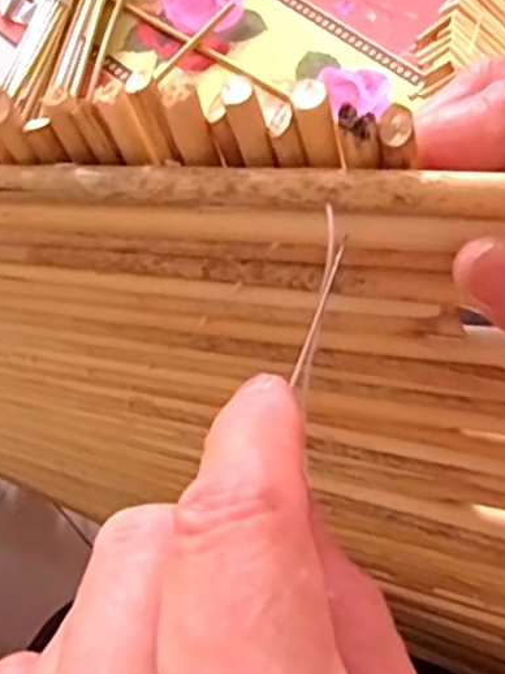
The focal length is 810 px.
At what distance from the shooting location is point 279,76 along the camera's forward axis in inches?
36.68

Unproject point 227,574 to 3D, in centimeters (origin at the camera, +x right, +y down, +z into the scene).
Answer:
(-0.3, 3.0, 11.1)

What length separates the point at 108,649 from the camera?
117 millimetres

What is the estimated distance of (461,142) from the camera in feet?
0.554

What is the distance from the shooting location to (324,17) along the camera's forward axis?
0.968 meters

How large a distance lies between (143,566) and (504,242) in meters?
0.088

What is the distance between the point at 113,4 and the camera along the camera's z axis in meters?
0.966

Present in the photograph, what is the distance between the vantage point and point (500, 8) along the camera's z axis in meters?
0.821

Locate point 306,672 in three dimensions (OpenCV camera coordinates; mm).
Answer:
(7, 40, 104)

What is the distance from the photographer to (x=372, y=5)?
0.973 metres

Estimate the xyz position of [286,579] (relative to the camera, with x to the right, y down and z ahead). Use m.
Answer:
(0.005, 0.031, 0.111)

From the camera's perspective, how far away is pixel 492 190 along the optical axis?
6.02 inches

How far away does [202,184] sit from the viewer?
0.566ft
